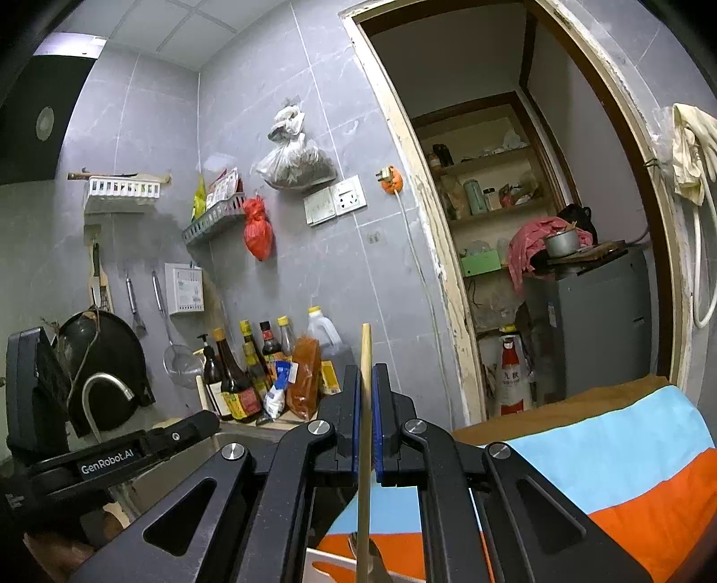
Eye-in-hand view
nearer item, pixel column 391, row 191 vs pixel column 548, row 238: pixel column 391, row 191
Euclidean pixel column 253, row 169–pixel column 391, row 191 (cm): 48.0
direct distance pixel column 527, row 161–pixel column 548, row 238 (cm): 91.0
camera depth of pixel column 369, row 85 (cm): 59.1
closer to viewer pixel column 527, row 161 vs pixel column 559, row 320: pixel column 559, row 320
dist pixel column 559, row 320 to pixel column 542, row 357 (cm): 44.9
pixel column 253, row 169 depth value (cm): 77.4
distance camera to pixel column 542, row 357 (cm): 117.1
